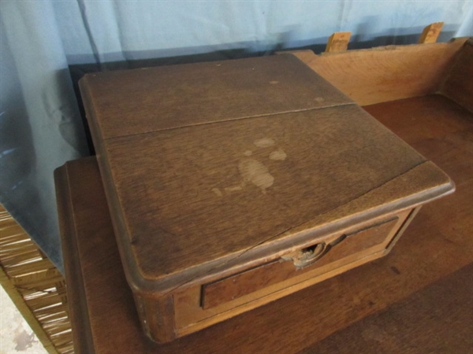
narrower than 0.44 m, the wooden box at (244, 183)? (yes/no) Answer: yes
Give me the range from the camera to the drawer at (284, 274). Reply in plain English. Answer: The drawer at (284, 274) sits about 0.459 m away.
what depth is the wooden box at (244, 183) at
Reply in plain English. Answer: About 0.431 m from the camera.
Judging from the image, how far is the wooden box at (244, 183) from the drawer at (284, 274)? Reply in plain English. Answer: 0.088 m
